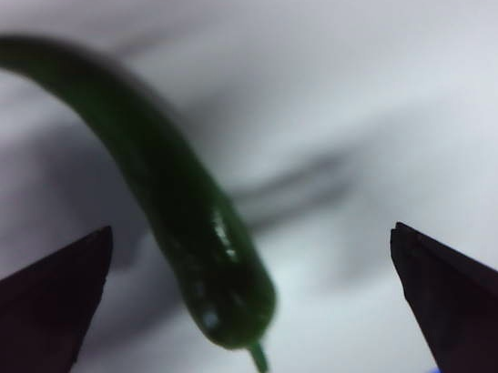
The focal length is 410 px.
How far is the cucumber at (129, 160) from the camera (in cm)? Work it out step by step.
Actual size ≈ 14.8 cm
Edge pixels: (17, 36), (271, 318)
Apparent size = √((271 - 17)² + (318 - 36)²) = 380 px
Distance = focal length · actual size / apparent size = 410 · 14.8 / 380 = 16.0 cm
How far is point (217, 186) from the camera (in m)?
0.165
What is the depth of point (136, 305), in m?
0.109
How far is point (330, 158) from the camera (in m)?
0.183
